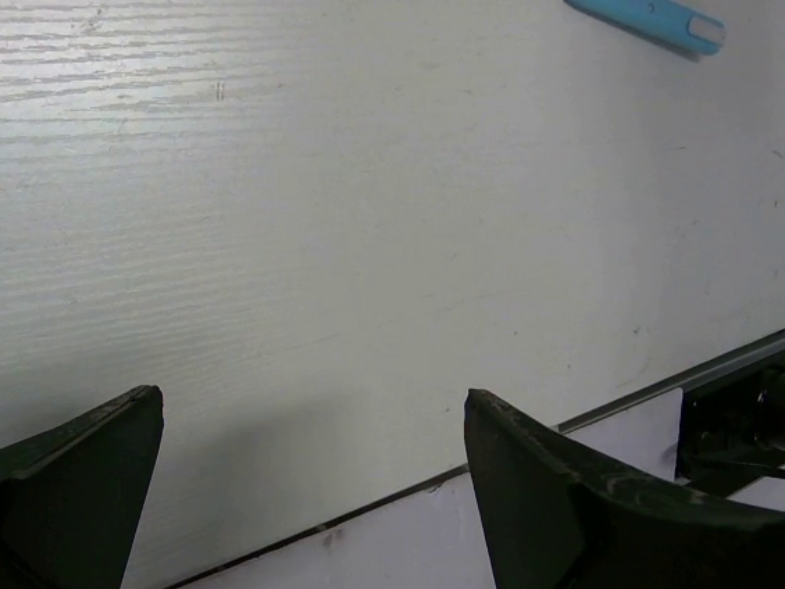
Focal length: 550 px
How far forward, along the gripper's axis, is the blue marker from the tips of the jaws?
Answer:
0.256 m more.
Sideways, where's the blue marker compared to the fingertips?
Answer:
0.215 m right.
